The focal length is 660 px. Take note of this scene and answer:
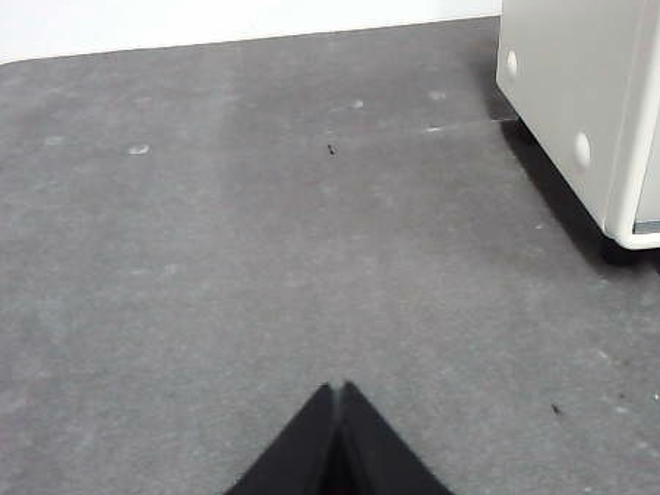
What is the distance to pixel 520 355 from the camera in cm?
29.5

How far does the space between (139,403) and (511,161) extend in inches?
11.18

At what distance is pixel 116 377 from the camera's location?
30.5cm

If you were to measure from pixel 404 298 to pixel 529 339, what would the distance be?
0.209 ft

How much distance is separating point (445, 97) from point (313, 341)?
0.998 ft

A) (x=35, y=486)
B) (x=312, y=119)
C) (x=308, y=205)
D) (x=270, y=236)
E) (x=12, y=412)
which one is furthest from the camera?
(x=312, y=119)

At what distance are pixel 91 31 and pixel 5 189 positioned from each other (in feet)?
0.964

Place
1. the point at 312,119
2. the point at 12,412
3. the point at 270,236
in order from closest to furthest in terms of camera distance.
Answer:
the point at 12,412
the point at 270,236
the point at 312,119

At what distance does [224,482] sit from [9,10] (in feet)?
1.993

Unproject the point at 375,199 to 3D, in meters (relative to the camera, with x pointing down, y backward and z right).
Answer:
(-0.030, -0.417, 0.029)

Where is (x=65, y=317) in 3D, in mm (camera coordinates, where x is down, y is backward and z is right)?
(36, -344, -136)

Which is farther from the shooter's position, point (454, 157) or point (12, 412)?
point (454, 157)

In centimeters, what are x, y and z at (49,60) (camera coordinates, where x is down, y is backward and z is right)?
(-19.8, -71.0, -29.7)

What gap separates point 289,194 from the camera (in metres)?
0.432

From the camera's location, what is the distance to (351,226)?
1.290 ft

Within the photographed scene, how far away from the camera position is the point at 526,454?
0.827 ft

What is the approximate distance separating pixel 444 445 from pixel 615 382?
0.262ft

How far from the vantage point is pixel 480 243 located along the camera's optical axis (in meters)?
0.368

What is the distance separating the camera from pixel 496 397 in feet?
0.905

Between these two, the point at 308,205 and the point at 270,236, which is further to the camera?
the point at 308,205

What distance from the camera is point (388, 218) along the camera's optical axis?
39.8cm

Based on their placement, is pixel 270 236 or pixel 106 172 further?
pixel 106 172

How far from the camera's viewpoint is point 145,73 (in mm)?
652
